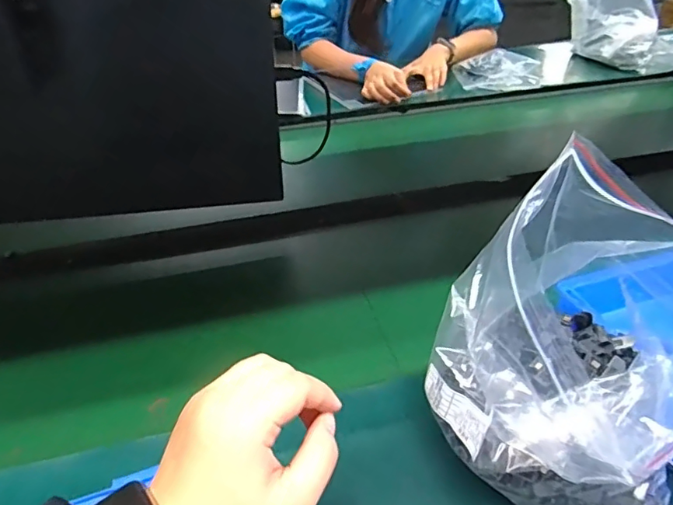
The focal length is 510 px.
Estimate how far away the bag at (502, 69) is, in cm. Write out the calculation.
Edge pixels: (452, 69), (541, 69)
Physical size ~ 21.0 cm
Size in the image = 541 - 452 = 89 px
Distance = focal length * physical size / size in the image = 510 * 21.0 / 89 = 120.3 cm
